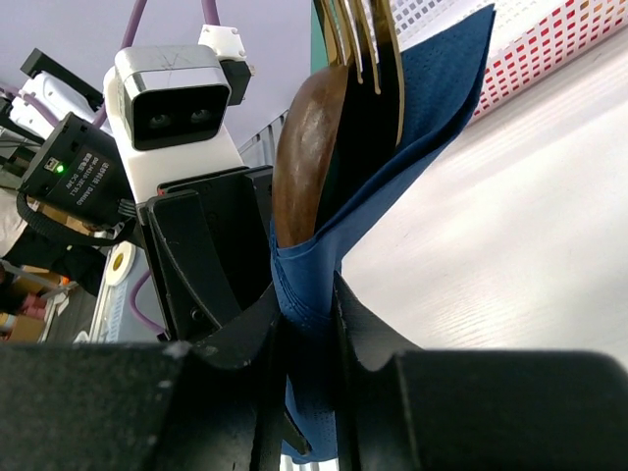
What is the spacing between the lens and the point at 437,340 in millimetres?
341

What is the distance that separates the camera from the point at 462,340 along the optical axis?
32.7 cm

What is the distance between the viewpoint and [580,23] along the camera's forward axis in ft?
1.098

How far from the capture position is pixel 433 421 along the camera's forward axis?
30 mm

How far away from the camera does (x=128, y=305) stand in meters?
0.747

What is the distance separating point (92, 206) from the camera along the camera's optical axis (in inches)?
8.94

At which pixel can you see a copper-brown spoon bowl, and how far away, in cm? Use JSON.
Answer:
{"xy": [304, 147], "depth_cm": 8.7}

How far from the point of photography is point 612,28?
0.352 metres

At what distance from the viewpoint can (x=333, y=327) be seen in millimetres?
107

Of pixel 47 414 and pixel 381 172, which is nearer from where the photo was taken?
pixel 47 414

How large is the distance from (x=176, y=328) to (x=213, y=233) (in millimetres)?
51

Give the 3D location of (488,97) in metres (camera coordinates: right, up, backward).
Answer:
(0.174, 0.138, -0.383)

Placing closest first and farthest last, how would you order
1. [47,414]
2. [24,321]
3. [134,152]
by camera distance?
[47,414]
[134,152]
[24,321]

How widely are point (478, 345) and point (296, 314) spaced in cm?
26.7

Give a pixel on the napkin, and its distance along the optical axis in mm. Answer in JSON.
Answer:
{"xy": [312, 295], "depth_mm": 101}

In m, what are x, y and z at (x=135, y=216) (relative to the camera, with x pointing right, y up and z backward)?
(-0.113, 0.012, -0.242)

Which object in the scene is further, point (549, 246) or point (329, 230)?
point (549, 246)

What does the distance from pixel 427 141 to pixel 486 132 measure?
35.4 centimetres

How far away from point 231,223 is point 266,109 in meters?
0.540
